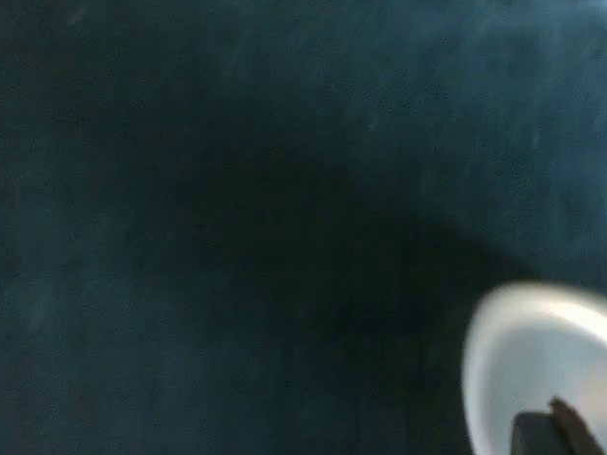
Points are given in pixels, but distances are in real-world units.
As the crow flies, point column 553, row 242 to point column 391, row 433 is 3.9 centimetres.
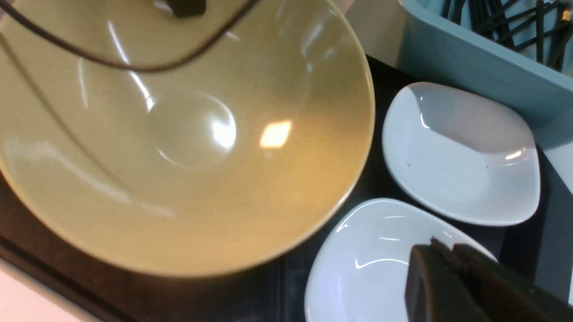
As the crow flies, point column 79, row 261 to point column 156, row 69 is 14.4 centimetres.
